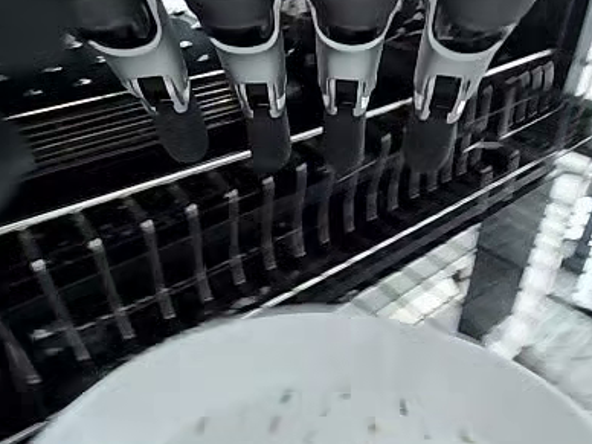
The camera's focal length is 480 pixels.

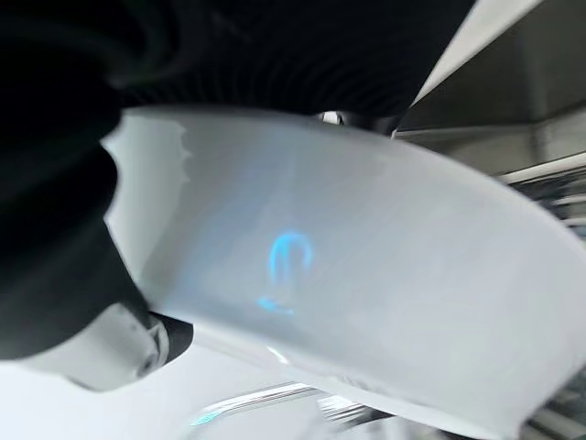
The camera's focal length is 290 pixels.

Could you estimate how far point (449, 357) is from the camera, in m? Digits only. 0.080
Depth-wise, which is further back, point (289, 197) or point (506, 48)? point (506, 48)
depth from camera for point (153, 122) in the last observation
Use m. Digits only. 0.065
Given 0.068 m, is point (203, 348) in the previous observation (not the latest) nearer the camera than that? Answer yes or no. no
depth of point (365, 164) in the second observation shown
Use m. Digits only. 0.063
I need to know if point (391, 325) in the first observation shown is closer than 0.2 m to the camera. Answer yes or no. yes
